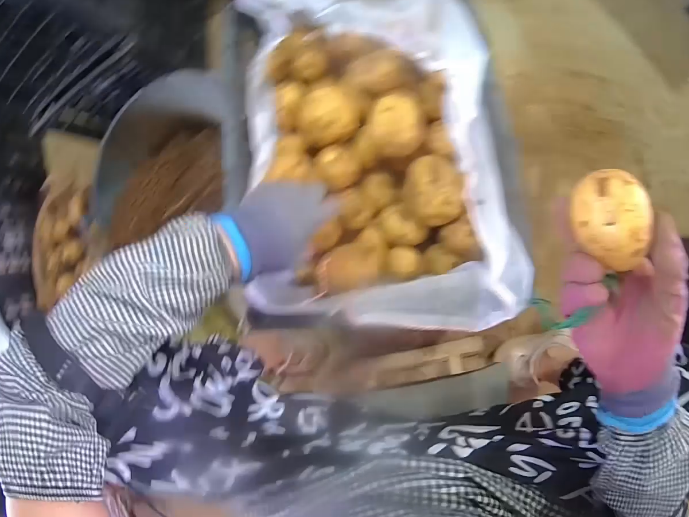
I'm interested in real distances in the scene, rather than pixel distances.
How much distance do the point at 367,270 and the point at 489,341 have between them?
329 mm

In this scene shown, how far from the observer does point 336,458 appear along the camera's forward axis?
1.081 feet

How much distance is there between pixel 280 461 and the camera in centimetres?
31.4

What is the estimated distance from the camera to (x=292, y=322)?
394 mm

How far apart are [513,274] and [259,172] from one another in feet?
1.077

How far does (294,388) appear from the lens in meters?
0.765

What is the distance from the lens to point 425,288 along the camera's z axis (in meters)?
0.350

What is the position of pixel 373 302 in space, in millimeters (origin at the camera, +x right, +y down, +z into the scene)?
(29, 45, 362)

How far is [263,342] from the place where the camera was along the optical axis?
56.2 cm

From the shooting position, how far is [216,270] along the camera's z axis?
261 mm

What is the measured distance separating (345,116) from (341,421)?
0.386 meters

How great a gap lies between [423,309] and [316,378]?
0.460 metres

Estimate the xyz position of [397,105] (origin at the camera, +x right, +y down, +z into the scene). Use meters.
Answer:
(0.065, -0.202, 0.432)

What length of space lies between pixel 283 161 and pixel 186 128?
387 mm

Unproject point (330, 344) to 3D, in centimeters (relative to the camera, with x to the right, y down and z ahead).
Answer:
(-2.9, 17.1, 69.0)

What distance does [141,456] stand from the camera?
267 millimetres

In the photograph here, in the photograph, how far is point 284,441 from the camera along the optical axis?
33.5cm
